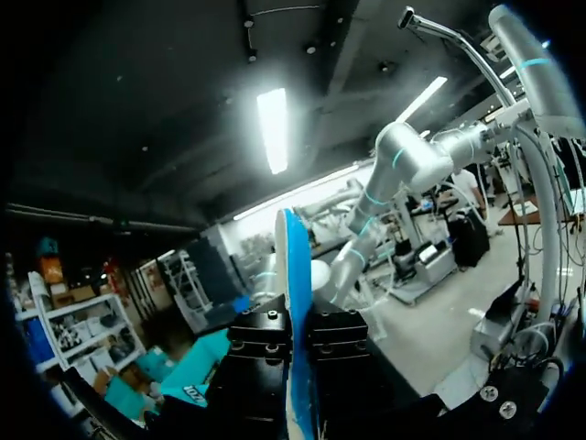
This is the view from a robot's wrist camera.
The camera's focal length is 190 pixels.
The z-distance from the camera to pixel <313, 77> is 6.7 ft.
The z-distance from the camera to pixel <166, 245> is 13.3 ft.
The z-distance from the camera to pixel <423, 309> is 4.6 ft.
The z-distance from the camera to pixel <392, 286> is 6.7 ft.
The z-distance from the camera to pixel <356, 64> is 6.3 ft.
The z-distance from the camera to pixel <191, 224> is 14.3 ft.
